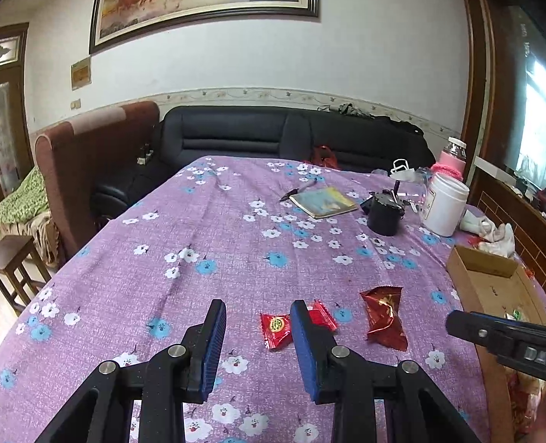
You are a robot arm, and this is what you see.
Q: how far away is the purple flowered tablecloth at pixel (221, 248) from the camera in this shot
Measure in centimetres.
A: Close to 29 cm.
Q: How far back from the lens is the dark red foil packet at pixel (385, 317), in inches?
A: Around 8 in.
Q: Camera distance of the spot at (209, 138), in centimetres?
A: That's 138 cm.
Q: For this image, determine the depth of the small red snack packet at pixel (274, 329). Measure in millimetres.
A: 192 mm from the camera.
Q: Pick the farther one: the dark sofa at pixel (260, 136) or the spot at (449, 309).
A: The dark sofa at pixel (260, 136), by depth.
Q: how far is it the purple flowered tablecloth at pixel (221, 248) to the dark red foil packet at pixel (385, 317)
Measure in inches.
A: They're about 8 in apart.
